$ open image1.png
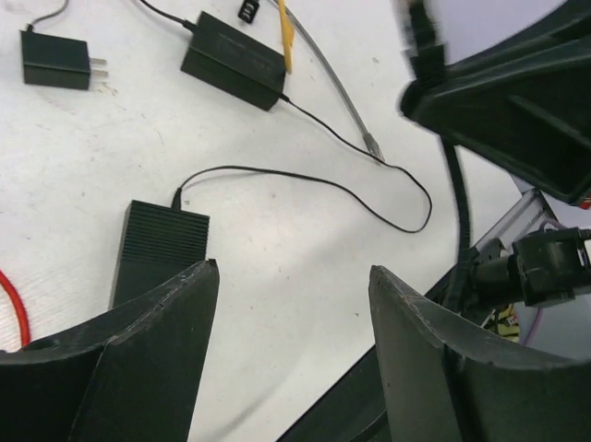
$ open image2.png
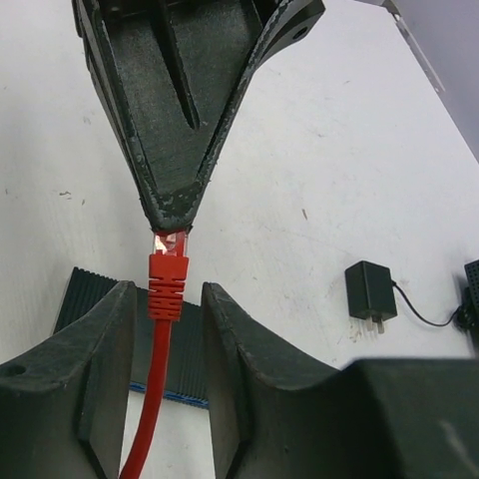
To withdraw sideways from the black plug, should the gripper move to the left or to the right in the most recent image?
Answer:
left
